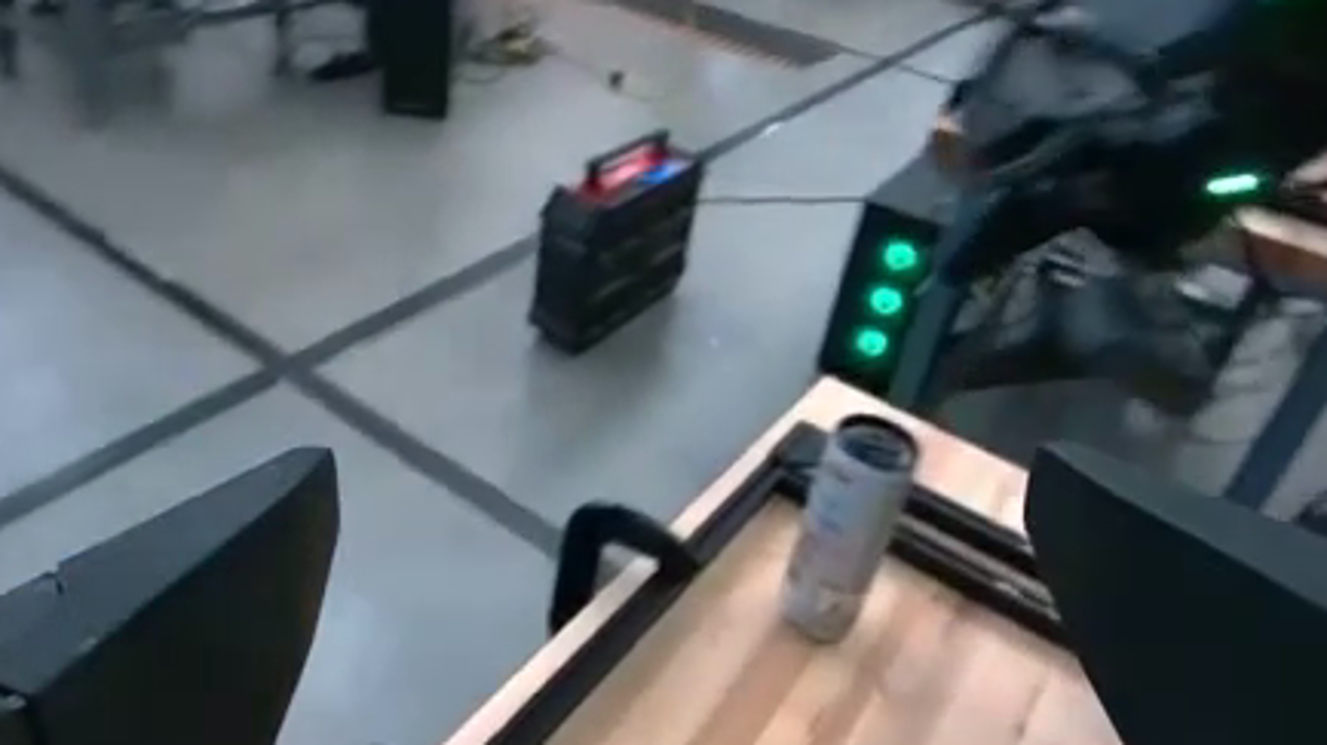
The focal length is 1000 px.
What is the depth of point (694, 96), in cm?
410.6
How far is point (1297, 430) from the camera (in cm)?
148.6
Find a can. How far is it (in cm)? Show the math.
Pixel: (862, 476)
Edges: (804, 512), (887, 545)
Span in the image = sqrt((887 - 804)^2 + (545 - 512)^2) = 89 px
True span: about 5.5 cm
Depth = focal length * true span / span in the image = 1000 * 5.5 / 89 = 61.8 cm
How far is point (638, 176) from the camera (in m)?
2.386
